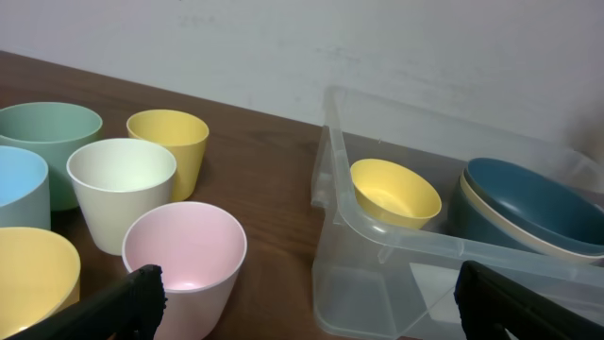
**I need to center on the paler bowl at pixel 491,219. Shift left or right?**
Right

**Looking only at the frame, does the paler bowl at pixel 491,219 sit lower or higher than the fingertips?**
Higher

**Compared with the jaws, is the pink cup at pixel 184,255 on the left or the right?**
Left

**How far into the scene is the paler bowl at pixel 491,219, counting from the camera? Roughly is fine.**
About 33 centimeters

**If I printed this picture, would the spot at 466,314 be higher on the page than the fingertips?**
No

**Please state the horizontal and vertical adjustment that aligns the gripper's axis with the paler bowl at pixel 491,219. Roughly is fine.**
Right: 20 centimeters, then down: 12 centimeters

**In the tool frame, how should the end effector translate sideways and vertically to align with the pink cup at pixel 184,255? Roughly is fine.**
Left: 10 centimeters, then down: 10 centimeters

